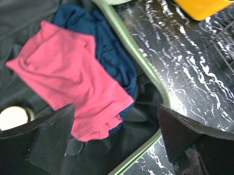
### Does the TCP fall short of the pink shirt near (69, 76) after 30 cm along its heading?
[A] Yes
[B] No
B

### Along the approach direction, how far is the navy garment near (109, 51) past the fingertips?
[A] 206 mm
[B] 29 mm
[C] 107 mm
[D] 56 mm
A

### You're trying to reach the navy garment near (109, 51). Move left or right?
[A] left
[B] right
A

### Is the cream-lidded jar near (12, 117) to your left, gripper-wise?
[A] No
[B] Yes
B

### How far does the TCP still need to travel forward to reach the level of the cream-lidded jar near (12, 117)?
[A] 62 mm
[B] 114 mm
A

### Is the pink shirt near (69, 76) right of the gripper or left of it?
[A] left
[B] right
A

